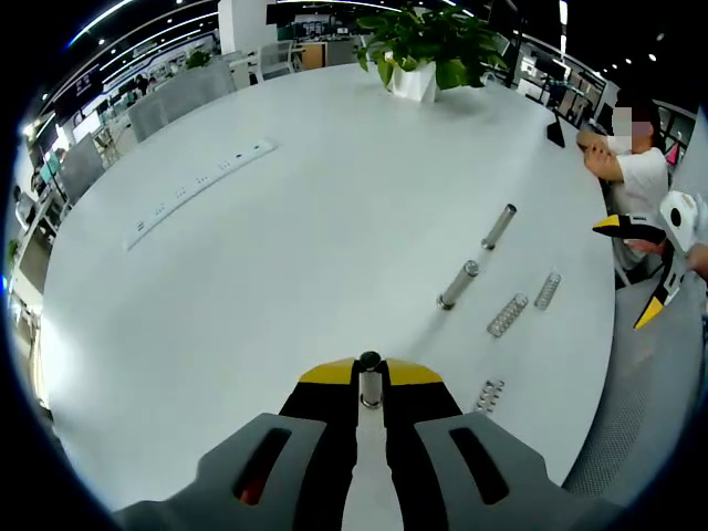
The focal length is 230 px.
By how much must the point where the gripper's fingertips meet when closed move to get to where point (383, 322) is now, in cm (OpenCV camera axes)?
(1.2, -0.7, 6.8)

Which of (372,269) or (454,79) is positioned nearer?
(372,269)

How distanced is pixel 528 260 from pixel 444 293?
133 mm

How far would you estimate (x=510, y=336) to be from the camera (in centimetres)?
17.4

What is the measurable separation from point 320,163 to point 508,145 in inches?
16.18

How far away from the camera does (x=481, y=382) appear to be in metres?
0.153

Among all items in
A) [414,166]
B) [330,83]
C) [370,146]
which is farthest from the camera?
[330,83]

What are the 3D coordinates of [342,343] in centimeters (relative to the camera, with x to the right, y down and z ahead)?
(-1.6, 6.6, 17.2)

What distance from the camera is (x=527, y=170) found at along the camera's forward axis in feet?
1.135

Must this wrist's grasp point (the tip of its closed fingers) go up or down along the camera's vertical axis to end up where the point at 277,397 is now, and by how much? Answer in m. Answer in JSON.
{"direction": "down", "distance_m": 0.046}

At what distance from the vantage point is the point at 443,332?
179mm

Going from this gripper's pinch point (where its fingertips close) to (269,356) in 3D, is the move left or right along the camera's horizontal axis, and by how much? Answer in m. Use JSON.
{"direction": "left", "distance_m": 0.078}

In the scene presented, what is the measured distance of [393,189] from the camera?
0.277 meters

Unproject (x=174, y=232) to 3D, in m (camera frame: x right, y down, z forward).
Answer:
(-0.247, -0.033, 0.231)

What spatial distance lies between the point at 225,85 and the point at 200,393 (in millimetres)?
1008

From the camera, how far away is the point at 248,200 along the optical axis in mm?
261

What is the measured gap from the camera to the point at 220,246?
0.725 ft

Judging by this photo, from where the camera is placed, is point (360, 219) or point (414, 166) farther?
point (414, 166)

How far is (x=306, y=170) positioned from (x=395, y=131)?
0.194 m

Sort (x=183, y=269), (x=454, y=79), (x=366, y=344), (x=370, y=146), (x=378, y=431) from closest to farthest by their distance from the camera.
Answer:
1. (x=378, y=431)
2. (x=366, y=344)
3. (x=183, y=269)
4. (x=370, y=146)
5. (x=454, y=79)

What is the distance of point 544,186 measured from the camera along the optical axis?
0.323 meters

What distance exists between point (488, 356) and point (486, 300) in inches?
2.14

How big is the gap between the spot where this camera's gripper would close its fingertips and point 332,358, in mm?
59

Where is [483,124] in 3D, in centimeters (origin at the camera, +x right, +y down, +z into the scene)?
(30.1, -33.6, 46.0)

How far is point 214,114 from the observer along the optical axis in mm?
493

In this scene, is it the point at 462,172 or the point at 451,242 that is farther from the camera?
the point at 462,172

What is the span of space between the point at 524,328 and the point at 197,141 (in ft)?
2.176
